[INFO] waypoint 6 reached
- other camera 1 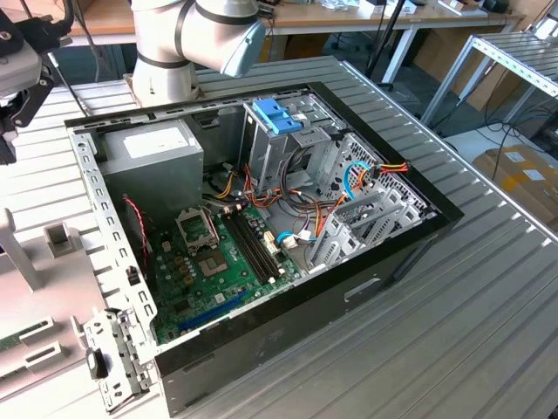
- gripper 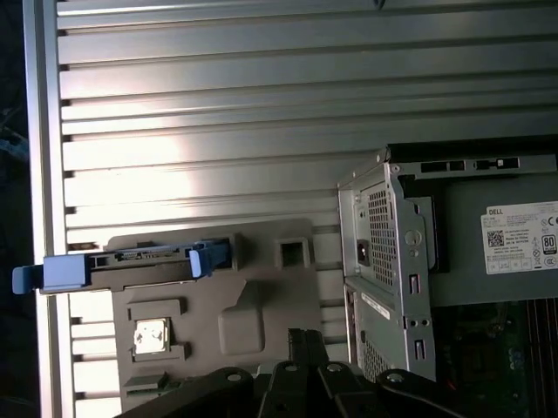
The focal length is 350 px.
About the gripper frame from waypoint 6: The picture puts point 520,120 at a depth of 38.3 centimeters.
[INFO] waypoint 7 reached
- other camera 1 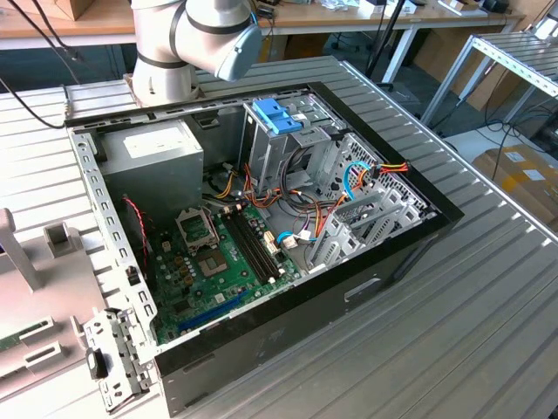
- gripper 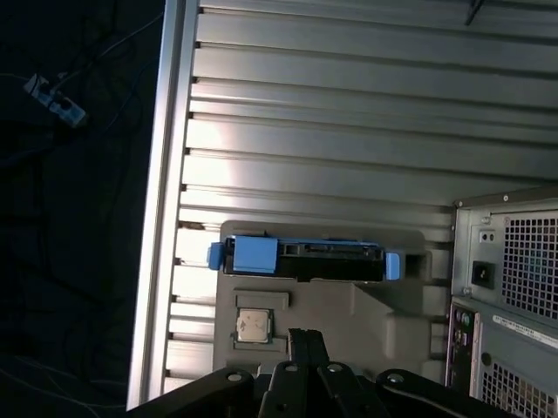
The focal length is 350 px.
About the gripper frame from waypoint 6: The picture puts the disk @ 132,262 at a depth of 21.7 centimeters.
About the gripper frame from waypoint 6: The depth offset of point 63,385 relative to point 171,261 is 14.8 centimeters.
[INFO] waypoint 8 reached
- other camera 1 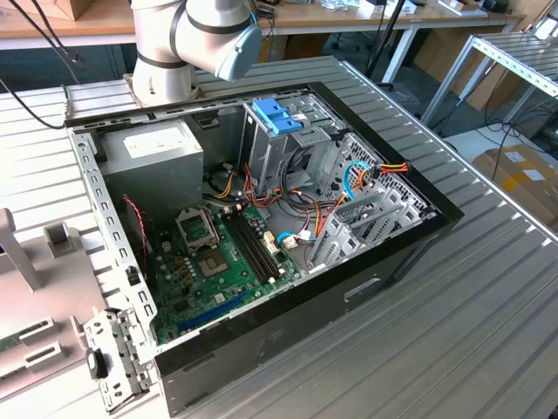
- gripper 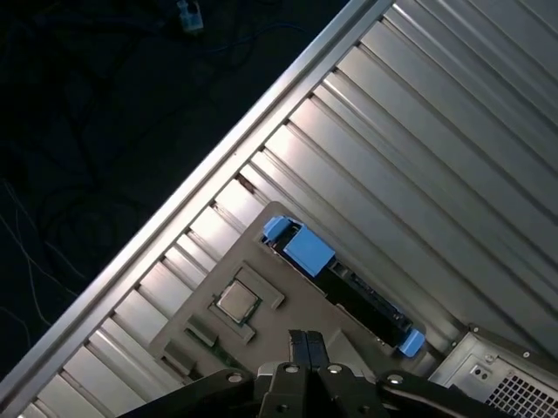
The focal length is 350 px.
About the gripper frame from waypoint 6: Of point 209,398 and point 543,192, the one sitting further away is point 543,192.
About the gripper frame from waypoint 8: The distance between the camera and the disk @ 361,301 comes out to 21.7 centimeters.
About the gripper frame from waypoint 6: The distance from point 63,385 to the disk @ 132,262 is 25.4 centimeters.
